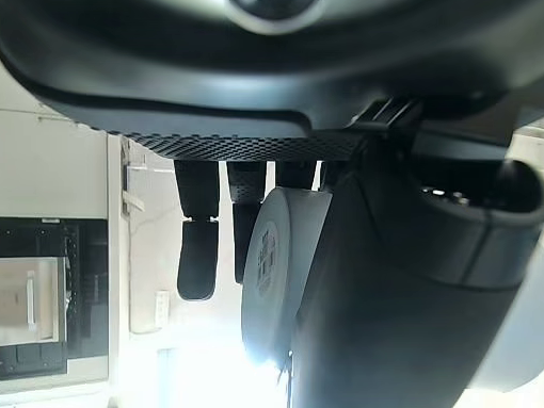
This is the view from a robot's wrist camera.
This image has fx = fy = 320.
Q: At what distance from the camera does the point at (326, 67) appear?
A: Roughly 52 mm
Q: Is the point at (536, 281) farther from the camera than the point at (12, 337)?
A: No
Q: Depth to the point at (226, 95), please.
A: Roughly 57 mm
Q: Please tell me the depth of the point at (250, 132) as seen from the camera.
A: Roughly 67 mm
